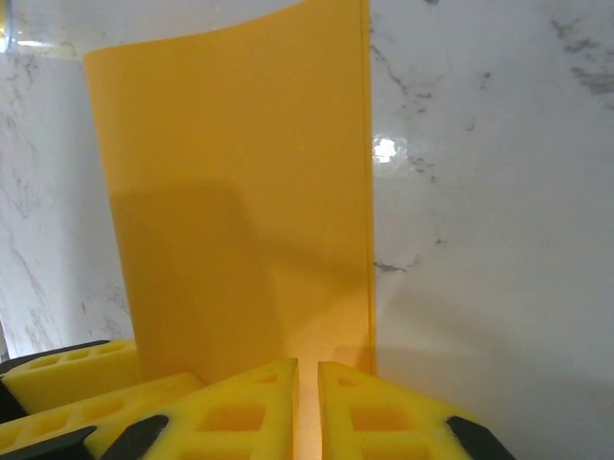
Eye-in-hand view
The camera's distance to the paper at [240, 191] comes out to 105 mm.
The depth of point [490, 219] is 63 mm.
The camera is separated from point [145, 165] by 138 mm.
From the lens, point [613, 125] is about 50 mm away.
